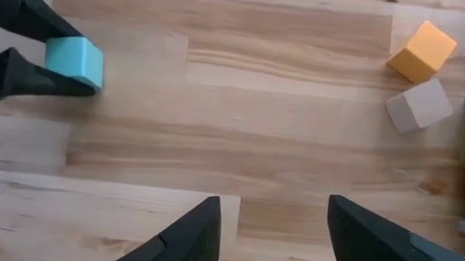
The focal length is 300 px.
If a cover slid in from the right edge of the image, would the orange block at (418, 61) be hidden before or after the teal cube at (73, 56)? Before.
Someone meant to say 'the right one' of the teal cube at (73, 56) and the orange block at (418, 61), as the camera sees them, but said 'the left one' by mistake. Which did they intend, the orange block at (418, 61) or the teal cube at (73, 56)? The orange block.
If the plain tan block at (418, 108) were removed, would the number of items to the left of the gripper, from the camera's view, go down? No.
